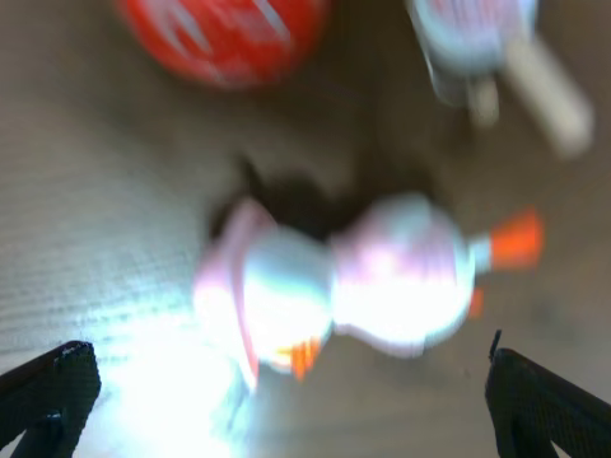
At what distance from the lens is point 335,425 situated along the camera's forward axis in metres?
0.208

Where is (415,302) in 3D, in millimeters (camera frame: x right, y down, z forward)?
(37, 25, 141)

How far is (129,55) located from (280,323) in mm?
112

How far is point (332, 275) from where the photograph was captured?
141mm

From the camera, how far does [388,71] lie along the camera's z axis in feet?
0.561

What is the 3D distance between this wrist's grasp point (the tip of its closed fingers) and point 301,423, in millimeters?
125

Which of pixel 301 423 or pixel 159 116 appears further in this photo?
pixel 301 423

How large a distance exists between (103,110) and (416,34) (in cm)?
12.8

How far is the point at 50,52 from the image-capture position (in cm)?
14.4

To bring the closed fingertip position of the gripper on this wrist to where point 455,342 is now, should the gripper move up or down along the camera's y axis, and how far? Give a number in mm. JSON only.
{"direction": "down", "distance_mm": 23}

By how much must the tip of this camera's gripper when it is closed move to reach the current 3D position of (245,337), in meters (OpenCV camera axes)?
(-0.015, 0.001, 0.039)

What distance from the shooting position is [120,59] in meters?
0.149

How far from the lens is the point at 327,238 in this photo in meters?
0.183

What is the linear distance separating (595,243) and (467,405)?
0.345 ft

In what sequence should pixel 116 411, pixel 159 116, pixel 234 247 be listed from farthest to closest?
pixel 116 411 > pixel 159 116 > pixel 234 247

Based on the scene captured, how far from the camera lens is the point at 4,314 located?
0.162 metres

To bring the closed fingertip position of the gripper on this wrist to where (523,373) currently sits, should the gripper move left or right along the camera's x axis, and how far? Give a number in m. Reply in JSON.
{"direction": "right", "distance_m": 0.048}

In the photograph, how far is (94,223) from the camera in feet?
0.529

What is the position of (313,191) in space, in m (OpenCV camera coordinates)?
(0.003, -0.016, 0.177)

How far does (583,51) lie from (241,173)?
0.526 ft

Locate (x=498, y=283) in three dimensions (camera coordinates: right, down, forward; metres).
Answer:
(0.095, 0.027, 0.207)

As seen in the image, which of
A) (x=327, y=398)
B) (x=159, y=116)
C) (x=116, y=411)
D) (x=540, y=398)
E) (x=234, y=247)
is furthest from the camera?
(x=327, y=398)

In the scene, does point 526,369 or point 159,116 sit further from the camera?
point 159,116

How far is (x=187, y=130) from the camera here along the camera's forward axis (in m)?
0.160

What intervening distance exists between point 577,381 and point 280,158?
0.677 ft

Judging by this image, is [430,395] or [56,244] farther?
[430,395]

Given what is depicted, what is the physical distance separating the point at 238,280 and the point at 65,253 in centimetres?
8.1
